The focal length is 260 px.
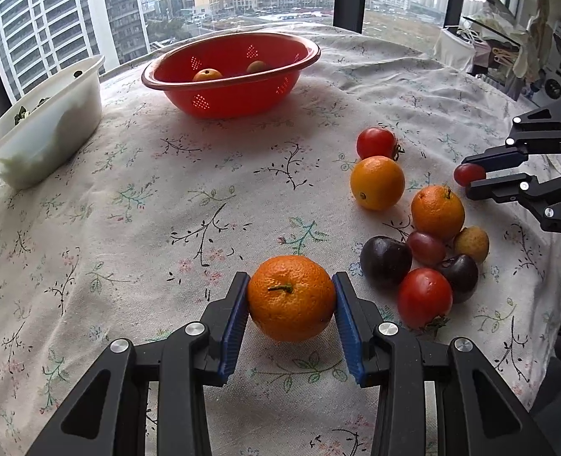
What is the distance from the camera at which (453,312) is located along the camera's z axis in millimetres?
143

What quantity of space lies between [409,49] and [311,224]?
54.1cm

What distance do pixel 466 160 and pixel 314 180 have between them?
0.497ft

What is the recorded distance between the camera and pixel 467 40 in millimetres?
1043

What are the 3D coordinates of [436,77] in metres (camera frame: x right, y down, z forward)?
(0.307, -0.294, 0.378)

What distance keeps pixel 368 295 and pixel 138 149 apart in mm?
270

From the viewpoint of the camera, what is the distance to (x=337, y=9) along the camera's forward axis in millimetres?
789

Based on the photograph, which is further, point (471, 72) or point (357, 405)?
point (471, 72)

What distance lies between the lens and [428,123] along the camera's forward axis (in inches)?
10.76

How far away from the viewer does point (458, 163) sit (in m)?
0.230

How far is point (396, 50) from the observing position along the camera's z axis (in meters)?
0.436

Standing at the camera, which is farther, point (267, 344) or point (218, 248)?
point (218, 248)

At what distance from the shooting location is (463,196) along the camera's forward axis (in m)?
0.199

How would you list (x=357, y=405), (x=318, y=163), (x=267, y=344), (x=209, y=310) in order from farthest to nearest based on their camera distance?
(x=318, y=163), (x=267, y=344), (x=357, y=405), (x=209, y=310)

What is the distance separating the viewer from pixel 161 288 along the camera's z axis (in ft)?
0.524

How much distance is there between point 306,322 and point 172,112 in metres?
0.311

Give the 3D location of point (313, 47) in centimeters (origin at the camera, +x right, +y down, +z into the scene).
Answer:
(3.9, -22.1, 26.2)

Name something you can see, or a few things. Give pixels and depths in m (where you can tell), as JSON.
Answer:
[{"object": "red colander", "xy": [231, 73]}, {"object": "table", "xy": [151, 205], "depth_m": 0.203}, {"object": "white tub", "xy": [42, 122]}, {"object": "stemmed mandarin", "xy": [292, 298], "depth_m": 0.103}]
